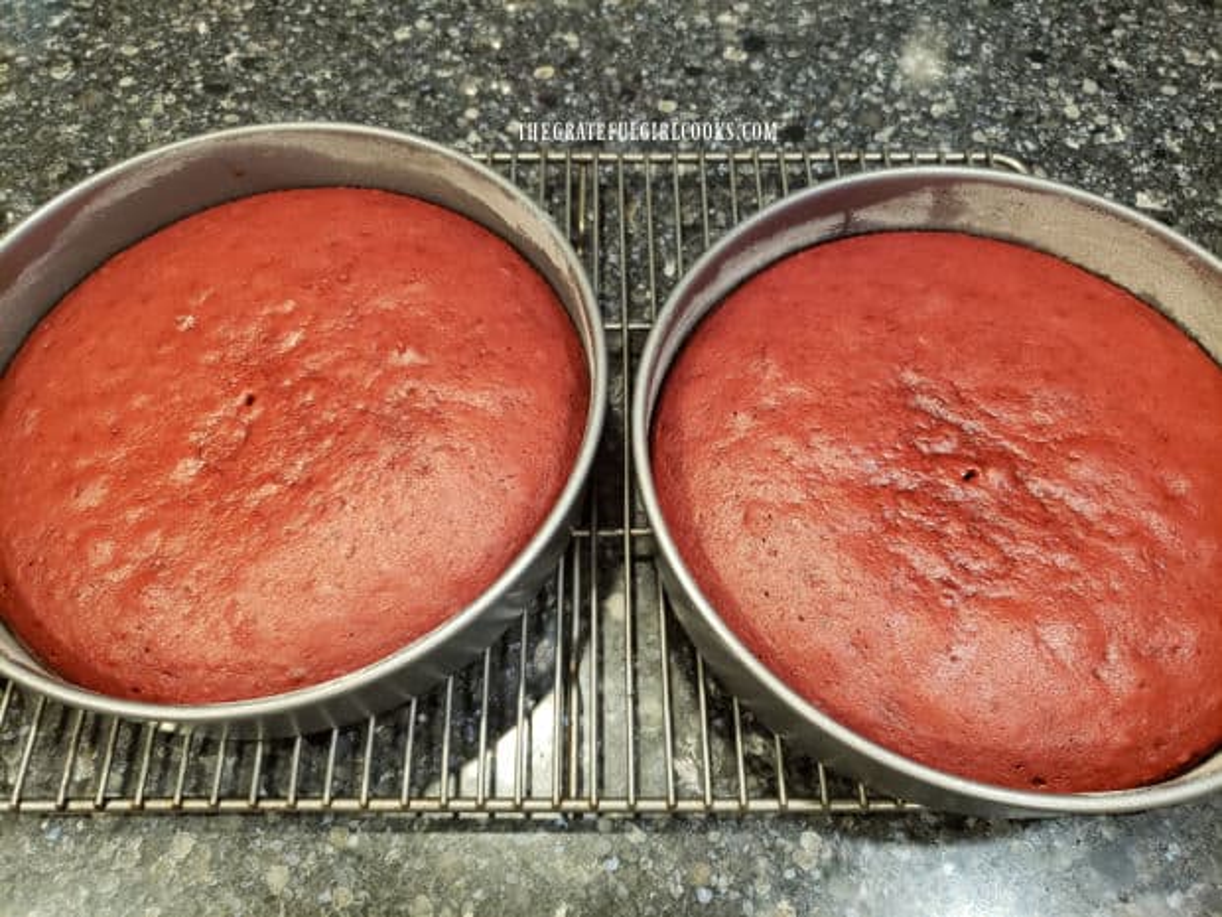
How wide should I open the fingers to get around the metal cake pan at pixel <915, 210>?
around 0.200 m
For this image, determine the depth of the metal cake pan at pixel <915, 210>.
around 0.437 m
